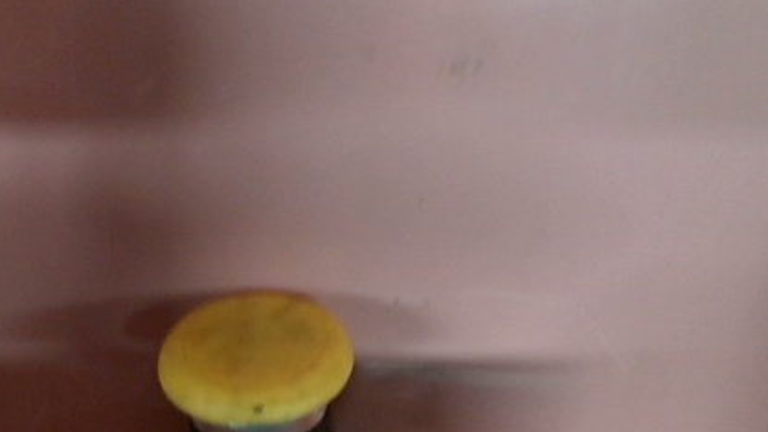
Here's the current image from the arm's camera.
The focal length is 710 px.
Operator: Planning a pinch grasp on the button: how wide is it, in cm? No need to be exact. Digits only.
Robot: 4
